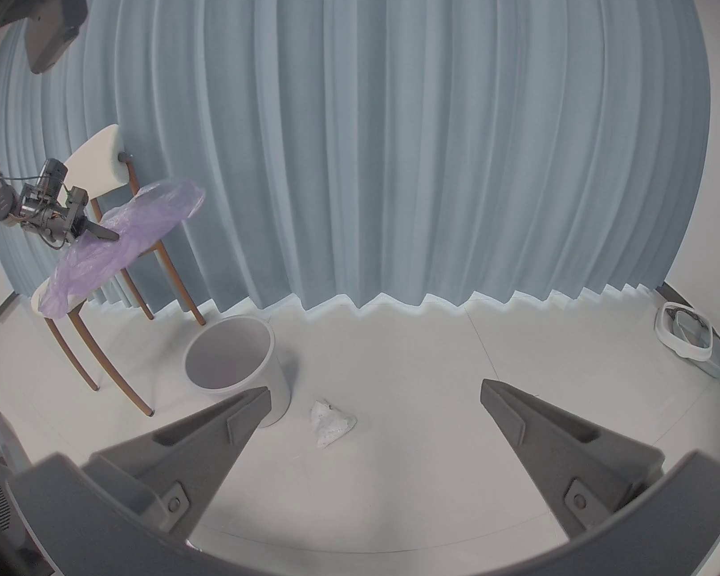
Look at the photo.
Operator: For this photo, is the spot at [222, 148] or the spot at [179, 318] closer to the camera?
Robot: spot at [222, 148]
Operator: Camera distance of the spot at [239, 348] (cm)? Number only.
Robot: 60.6
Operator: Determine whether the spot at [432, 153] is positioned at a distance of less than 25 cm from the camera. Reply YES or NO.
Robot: NO
